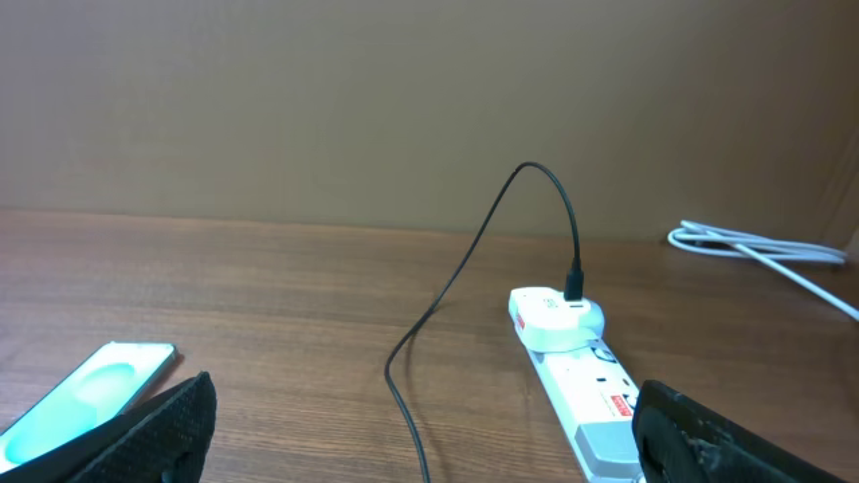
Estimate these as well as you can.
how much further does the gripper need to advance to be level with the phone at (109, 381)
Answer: 0.19 m
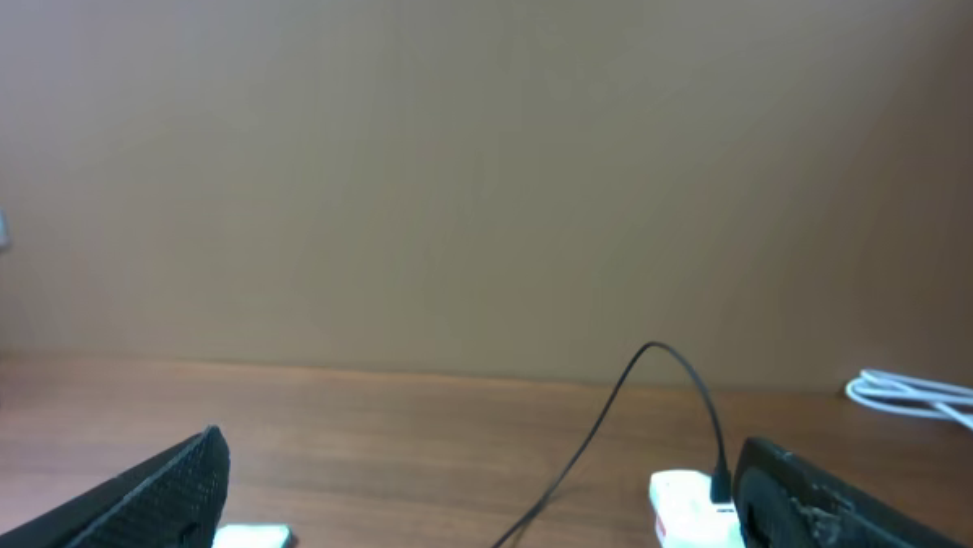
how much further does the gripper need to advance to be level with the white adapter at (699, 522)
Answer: 0.20 m
